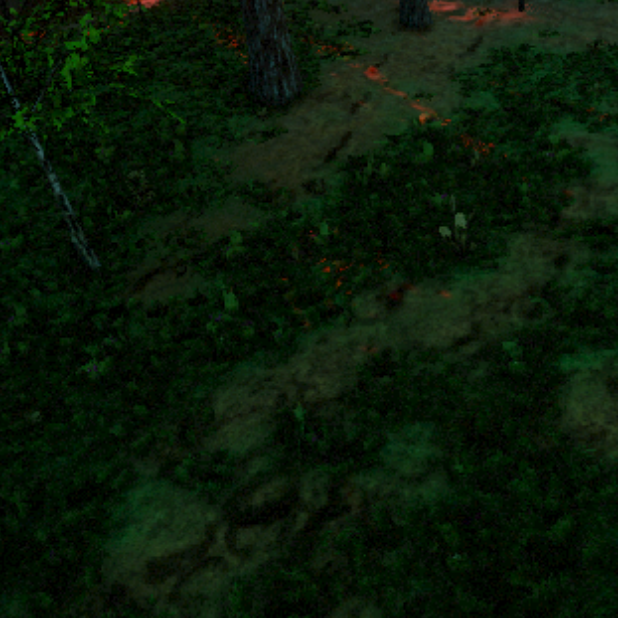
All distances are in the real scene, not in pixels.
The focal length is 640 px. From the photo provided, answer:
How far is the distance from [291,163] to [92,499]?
25.9 ft

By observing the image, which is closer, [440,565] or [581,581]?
[581,581]

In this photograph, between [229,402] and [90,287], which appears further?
[90,287]

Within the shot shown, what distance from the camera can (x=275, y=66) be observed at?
14.6 meters

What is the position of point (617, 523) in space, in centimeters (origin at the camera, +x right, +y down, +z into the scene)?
(259, 180, 521)

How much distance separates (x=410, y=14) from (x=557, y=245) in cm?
1109

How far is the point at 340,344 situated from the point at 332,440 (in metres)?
1.94

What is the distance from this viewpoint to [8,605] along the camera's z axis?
6.24 meters

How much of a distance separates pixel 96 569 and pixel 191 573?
40.5 inches

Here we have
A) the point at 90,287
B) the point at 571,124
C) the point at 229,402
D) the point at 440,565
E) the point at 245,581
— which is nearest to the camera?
the point at 440,565

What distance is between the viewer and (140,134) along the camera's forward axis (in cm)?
1414

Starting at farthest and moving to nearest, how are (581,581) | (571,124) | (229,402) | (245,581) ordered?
(571,124), (229,402), (245,581), (581,581)

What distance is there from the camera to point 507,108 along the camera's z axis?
44.9ft

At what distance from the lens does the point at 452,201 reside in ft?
30.5

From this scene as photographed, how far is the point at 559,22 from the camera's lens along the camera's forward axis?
710 inches

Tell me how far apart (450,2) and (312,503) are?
723 inches

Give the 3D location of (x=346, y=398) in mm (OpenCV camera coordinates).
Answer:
(467, 1073, 7586)

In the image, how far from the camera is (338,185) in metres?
12.1

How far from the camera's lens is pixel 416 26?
58.2 ft

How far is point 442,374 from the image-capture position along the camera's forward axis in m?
7.48

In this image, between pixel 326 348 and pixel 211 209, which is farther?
pixel 211 209

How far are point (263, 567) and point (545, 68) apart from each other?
14.2m

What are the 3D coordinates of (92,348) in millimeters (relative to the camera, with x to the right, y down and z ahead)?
(-3057, 568, 9123)
